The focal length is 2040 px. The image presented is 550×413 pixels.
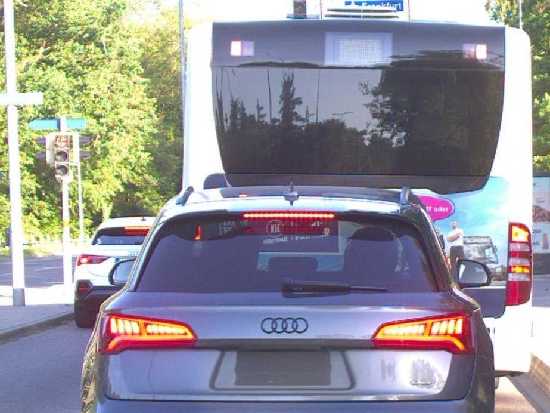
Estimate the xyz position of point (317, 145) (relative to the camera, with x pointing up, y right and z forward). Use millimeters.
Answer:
(423, 303, 14434)

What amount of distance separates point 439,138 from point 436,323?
18.6 feet

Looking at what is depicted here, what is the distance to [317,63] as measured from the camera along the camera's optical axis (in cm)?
1453

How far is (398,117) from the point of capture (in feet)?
47.3

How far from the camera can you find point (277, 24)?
14.6 metres

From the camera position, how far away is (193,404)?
8.71 m

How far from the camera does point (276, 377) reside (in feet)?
28.1

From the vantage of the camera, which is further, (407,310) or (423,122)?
(423,122)

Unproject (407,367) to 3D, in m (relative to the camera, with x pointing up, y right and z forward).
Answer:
(-0.68, 0.57, 8.70)

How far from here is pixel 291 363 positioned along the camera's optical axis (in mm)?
8725

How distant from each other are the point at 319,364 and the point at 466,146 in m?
5.93

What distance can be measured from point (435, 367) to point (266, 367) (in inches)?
28.7

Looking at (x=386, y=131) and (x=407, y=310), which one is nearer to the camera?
(x=407, y=310)

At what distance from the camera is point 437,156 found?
14.4 meters

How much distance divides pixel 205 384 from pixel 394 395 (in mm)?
808

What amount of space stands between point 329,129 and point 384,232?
5.29 meters

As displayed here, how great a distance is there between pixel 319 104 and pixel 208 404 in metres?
6.01

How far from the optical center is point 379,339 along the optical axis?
342 inches

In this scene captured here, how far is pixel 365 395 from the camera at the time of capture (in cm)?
865

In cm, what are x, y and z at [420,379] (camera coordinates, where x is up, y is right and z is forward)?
(-73, 62, 869)
